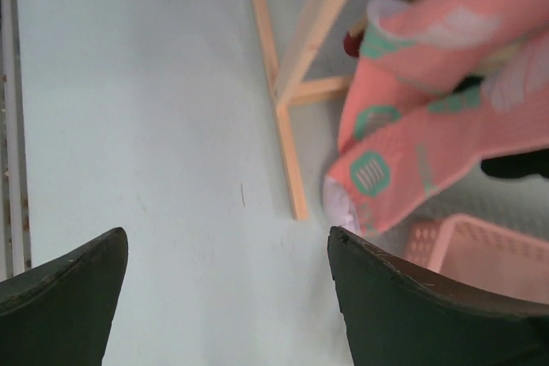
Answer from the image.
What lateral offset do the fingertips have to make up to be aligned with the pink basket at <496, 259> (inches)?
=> That's 12.2 in to the right.
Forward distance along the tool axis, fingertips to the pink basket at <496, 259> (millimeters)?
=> 109 mm in the pointing direction.
